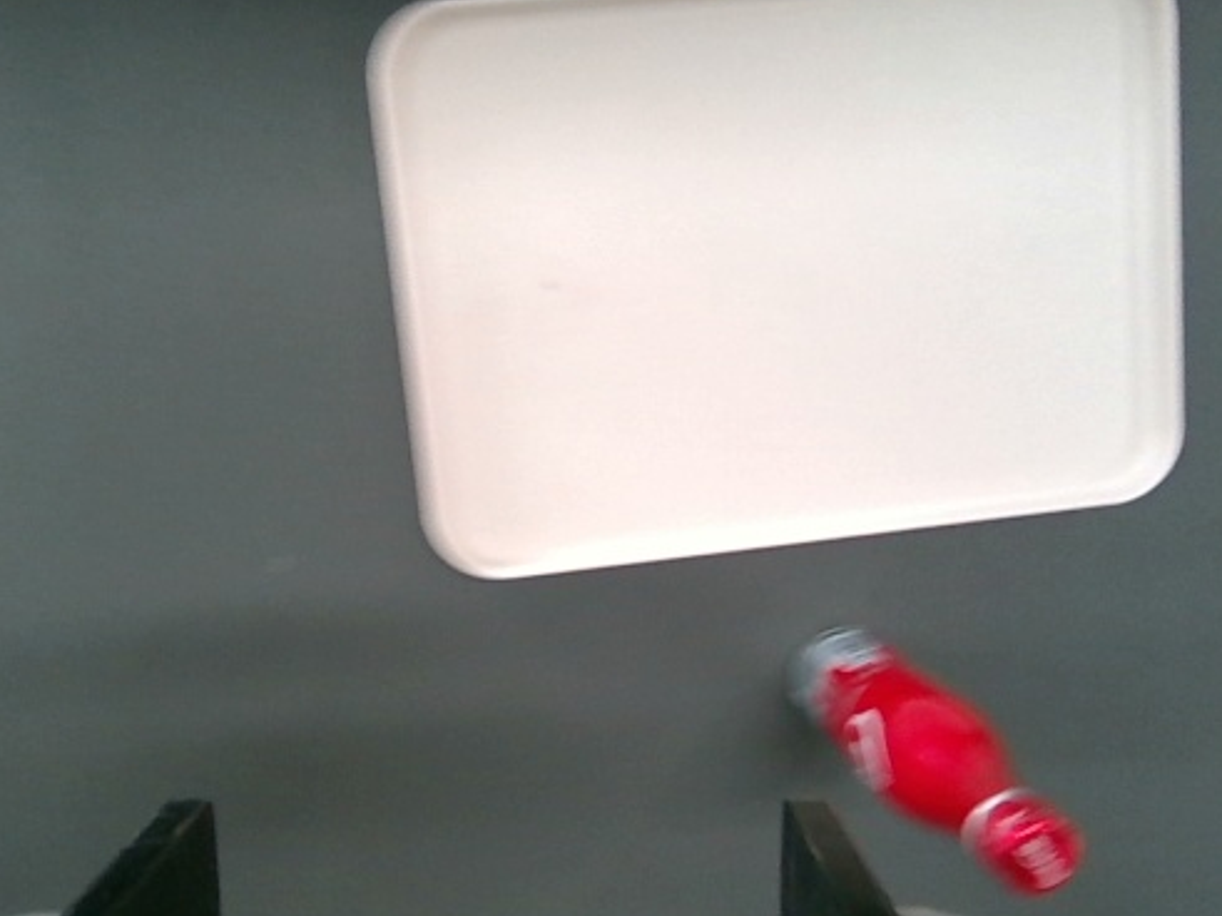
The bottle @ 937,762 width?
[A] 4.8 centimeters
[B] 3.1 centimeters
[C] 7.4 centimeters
[A]
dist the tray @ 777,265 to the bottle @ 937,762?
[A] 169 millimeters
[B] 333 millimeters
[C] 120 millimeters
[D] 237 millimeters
[D]
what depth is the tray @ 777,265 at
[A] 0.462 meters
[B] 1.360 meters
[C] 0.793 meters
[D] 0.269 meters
[A]
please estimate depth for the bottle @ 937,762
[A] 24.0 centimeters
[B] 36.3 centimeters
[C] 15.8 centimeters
[B]
